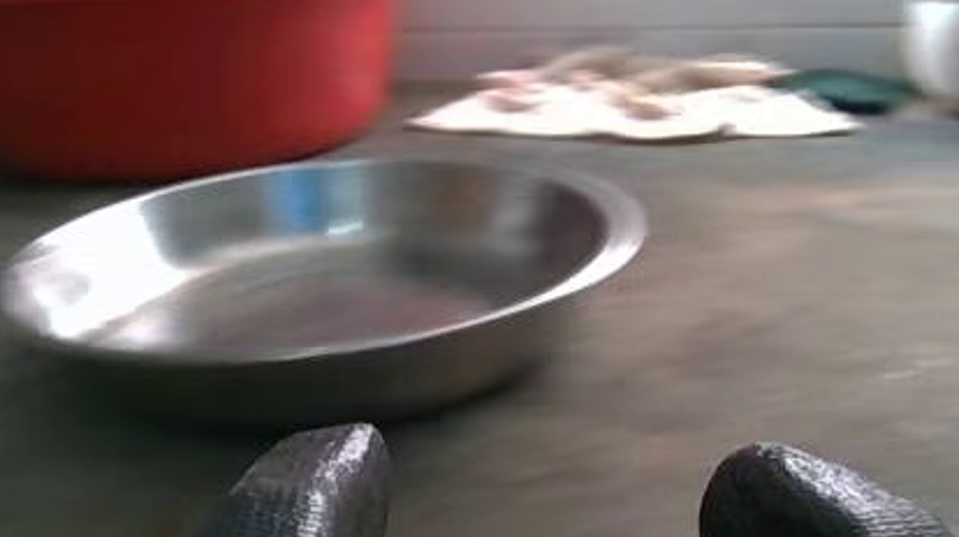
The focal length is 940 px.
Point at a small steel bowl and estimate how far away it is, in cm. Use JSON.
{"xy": [316, 292], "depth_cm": 29.2}
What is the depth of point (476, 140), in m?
0.505
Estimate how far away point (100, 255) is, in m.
0.275
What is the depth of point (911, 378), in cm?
23.7
